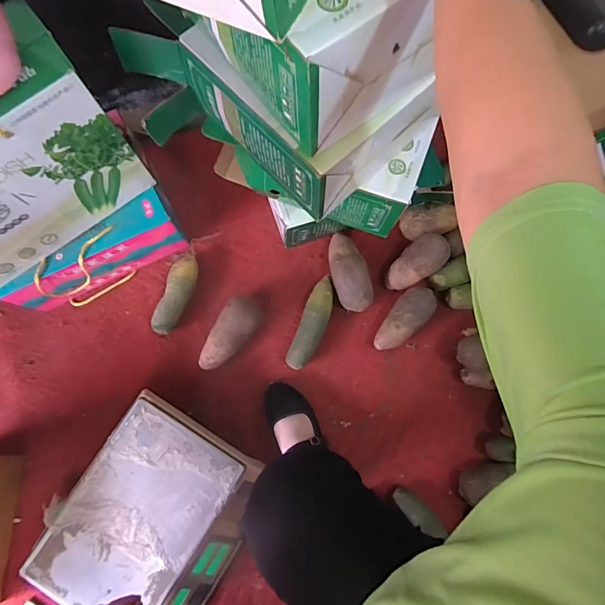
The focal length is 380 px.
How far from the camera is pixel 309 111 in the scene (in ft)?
1.244

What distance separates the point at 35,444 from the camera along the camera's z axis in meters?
0.784

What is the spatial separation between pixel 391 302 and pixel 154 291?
0.519 meters

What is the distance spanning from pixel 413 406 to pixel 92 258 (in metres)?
0.697

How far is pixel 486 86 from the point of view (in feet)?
0.782

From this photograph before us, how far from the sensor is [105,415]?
2.707 ft

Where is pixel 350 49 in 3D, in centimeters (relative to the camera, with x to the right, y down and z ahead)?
(4.3, -22.7, 34.0)

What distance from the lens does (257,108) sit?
467 mm

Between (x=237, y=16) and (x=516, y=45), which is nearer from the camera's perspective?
(x=516, y=45)

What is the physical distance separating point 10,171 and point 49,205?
9.3cm

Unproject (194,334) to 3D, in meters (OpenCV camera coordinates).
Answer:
(-0.234, 0.070, 0.821)

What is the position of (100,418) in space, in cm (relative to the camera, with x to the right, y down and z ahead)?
(-43.8, 25.2, 82.4)

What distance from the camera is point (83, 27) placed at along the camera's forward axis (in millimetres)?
681

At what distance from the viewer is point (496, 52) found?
234 millimetres

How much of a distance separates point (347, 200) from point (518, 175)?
42.3cm

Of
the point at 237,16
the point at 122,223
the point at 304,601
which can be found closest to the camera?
the point at 237,16

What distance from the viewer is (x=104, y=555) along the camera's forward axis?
65.1 cm

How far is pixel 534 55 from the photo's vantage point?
8.98 inches

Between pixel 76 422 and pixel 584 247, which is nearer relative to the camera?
pixel 584 247

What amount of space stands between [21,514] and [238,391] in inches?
19.23

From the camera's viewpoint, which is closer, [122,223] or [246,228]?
[122,223]

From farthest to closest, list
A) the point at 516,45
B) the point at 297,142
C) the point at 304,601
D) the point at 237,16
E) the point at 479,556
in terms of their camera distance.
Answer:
the point at 297,142 > the point at 304,601 > the point at 237,16 > the point at 516,45 > the point at 479,556

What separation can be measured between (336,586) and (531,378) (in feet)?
1.009
